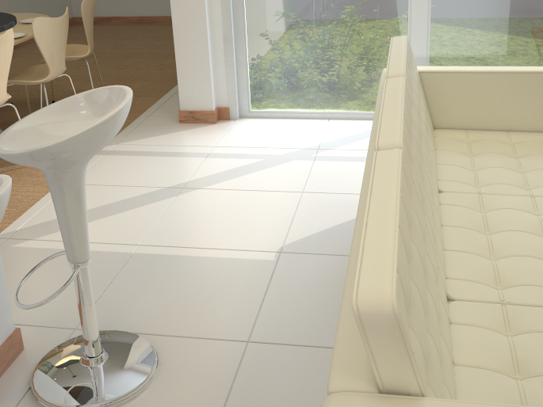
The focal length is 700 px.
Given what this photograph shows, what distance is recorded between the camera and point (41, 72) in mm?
4973

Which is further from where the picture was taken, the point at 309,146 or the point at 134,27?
the point at 134,27

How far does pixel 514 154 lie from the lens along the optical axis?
10.4ft

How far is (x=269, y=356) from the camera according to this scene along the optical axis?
2606mm

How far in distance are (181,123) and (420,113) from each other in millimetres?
2682

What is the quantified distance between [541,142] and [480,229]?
3.21 feet

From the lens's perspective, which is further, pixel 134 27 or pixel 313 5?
pixel 134 27

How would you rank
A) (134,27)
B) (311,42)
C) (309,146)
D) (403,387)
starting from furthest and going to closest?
(134,27)
(311,42)
(309,146)
(403,387)

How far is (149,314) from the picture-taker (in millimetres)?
2891

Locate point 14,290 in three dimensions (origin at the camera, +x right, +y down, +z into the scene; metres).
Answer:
(-1.12, 0.38, 3.11)

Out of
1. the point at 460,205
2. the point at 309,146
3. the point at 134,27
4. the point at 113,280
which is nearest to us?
the point at 460,205

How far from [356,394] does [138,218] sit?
2.61 m

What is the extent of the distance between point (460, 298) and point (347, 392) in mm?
890

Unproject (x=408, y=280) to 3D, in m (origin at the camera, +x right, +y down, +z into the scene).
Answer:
(0.27, 0.15, 1.41)

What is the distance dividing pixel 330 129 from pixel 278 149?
0.51 metres

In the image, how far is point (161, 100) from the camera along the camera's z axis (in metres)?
5.80

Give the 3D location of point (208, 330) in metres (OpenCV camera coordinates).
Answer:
(-0.24, 0.49, 2.77)

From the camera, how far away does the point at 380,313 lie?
47.9 inches

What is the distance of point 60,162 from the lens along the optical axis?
2081 millimetres

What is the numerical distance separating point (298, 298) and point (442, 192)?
0.74m

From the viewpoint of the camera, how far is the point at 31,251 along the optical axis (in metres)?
3.44

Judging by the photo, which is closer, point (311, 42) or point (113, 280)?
point (113, 280)

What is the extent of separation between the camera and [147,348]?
2636 mm
